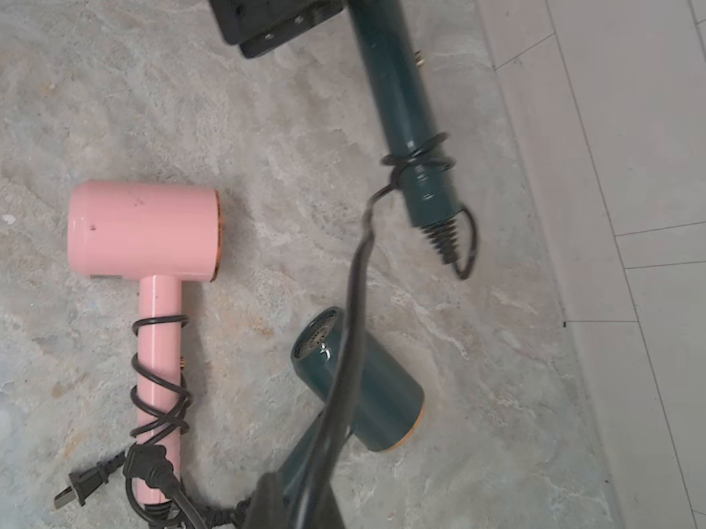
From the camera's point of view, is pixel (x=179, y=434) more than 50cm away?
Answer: nope
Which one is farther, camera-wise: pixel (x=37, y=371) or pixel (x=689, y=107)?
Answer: pixel (x=689, y=107)
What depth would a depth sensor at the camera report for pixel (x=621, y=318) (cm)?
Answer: 59.9
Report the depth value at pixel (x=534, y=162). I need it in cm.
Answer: 63.2
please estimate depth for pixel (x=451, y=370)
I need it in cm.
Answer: 53.4
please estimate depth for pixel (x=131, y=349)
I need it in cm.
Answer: 36.8
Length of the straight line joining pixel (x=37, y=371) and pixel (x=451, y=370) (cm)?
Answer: 41.7
